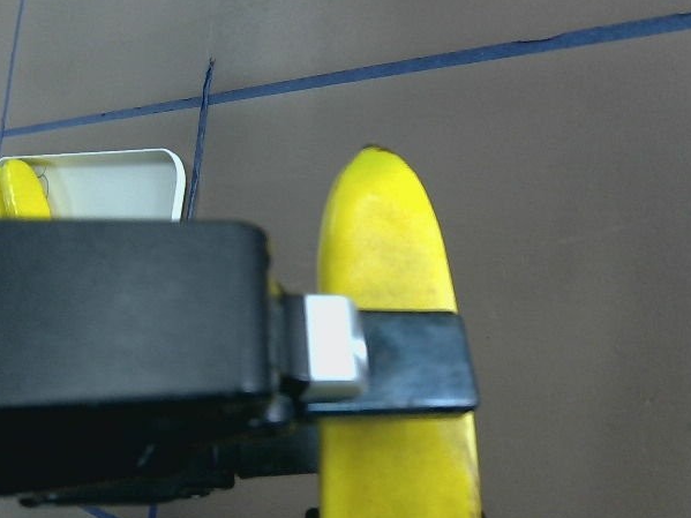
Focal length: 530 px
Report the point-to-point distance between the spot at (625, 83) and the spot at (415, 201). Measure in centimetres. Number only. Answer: 22.9
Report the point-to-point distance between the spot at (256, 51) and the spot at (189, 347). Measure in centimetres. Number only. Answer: 43.3
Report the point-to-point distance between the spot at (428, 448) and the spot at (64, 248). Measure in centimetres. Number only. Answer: 8.3
